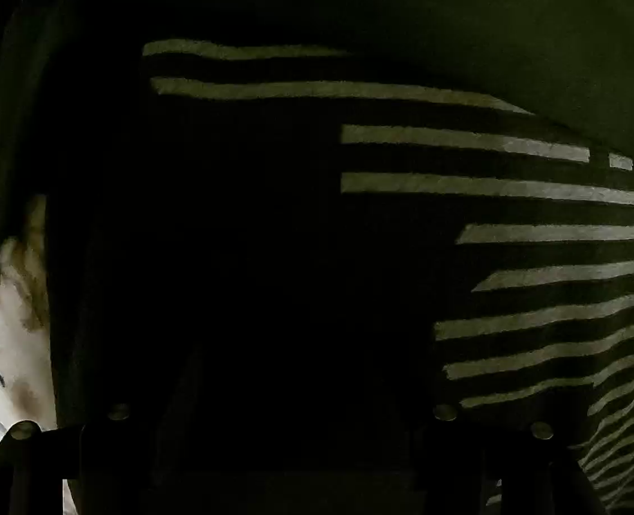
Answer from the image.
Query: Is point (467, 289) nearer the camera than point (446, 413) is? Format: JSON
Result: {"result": false}
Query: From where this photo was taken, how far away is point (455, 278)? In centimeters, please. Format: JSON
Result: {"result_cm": 11.7}
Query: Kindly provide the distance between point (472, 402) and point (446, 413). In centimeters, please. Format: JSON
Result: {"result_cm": 5.6}
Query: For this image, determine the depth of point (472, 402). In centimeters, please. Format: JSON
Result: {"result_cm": 12.4}
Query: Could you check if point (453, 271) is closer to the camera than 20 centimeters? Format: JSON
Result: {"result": true}
